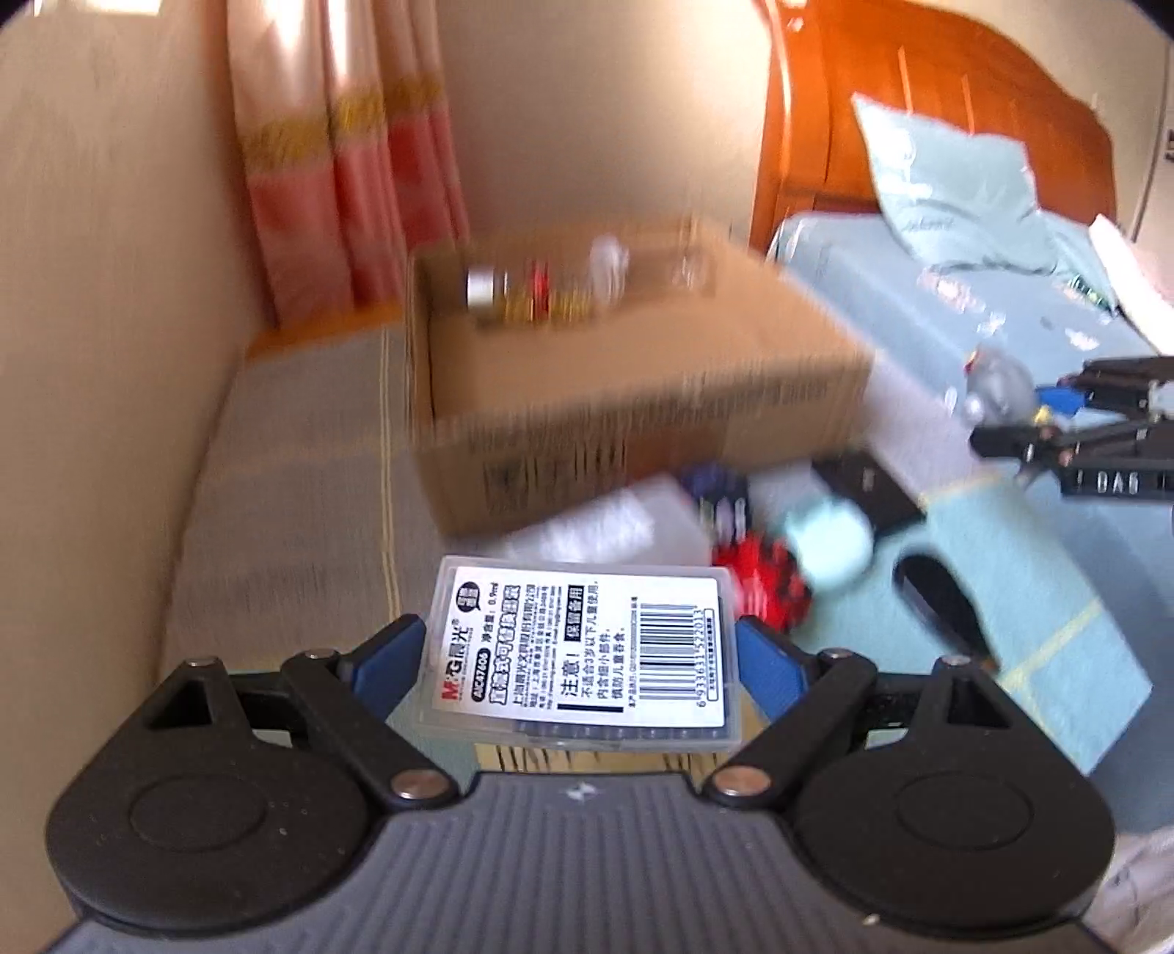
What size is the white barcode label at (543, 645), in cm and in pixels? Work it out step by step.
Real size ≈ 7.3 cm
Edges: (441, 641), (720, 654)
Apparent size = √((720 - 441)² + (654 - 641)²) = 279 px
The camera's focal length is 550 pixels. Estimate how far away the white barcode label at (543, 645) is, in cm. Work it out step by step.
Depth = focal length · real size / apparent size = 550 · 7.3 / 279 = 14.4 cm
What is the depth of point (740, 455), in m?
0.29
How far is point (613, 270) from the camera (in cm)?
40.4
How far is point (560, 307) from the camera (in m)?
0.41
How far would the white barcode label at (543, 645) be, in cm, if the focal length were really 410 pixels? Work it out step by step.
Depth = focal length · real size / apparent size = 410 · 7.3 / 279 = 10.7 cm
